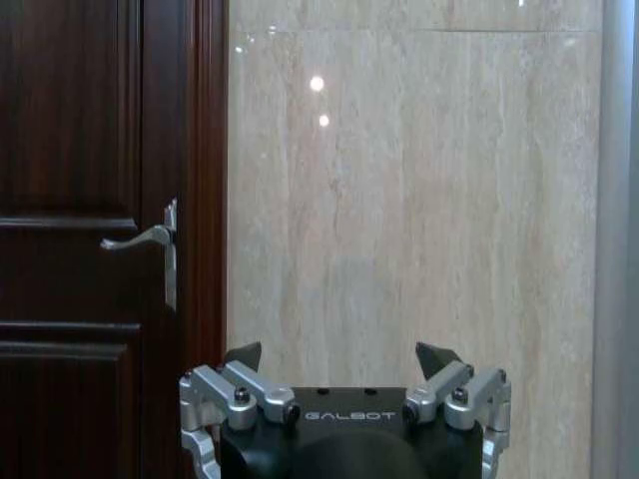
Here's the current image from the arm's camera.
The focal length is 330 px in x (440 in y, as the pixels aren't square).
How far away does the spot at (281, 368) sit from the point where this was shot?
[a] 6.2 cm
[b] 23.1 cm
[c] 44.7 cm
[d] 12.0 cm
c
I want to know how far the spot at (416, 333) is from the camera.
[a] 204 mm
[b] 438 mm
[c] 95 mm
b
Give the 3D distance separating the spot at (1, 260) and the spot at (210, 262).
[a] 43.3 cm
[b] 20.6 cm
a
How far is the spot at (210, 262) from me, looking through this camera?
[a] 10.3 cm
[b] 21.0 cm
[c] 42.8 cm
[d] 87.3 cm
c
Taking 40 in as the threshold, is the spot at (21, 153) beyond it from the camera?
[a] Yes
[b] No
b
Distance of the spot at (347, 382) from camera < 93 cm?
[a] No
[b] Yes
b
